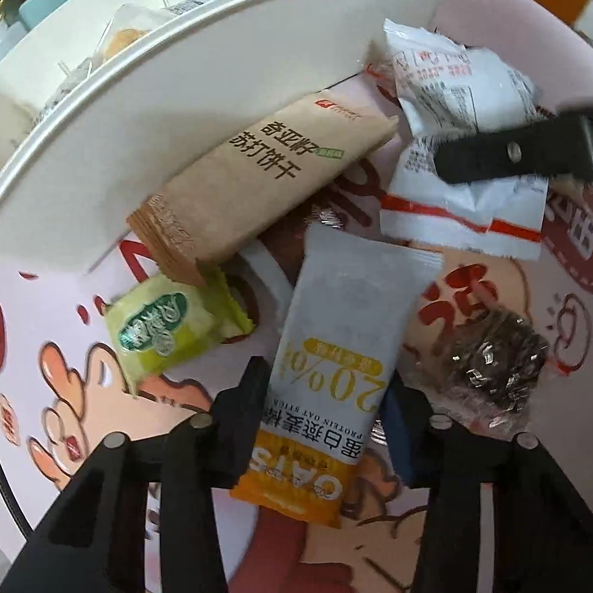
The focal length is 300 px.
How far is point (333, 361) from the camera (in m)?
0.101
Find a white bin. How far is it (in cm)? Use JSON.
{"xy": [201, 120], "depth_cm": 10.8}
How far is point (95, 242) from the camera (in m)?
0.118
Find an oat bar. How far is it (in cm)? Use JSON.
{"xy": [338, 378], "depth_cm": 10.0}
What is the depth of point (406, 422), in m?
0.081
